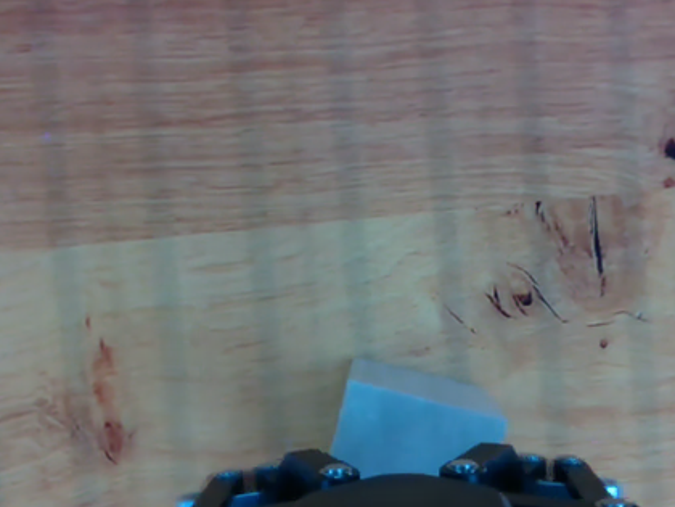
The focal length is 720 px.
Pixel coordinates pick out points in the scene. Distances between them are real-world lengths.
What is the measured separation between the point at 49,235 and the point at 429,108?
0.545ft

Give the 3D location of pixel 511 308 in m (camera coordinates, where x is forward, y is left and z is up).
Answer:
(0.304, -0.074, -0.023)

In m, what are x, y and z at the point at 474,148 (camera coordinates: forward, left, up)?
(0.304, -0.058, 0.044)

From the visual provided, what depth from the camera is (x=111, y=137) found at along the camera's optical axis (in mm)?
311

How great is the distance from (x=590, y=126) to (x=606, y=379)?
4.27 inches

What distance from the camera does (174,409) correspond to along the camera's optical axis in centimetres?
31.0

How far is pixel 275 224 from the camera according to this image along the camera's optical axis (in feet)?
1.011

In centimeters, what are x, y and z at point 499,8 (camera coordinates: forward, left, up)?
(30.3, -6.8, 10.3)

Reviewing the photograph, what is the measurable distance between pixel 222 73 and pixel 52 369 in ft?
0.463

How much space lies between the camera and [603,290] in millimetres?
303

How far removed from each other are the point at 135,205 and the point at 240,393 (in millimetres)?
89

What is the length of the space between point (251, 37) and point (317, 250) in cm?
9.2

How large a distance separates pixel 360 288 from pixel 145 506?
0.418 feet

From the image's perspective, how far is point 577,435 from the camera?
304mm

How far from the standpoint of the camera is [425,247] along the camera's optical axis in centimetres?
30.6

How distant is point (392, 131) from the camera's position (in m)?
0.306

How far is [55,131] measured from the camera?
312 mm

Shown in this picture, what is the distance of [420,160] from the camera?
12.03 inches
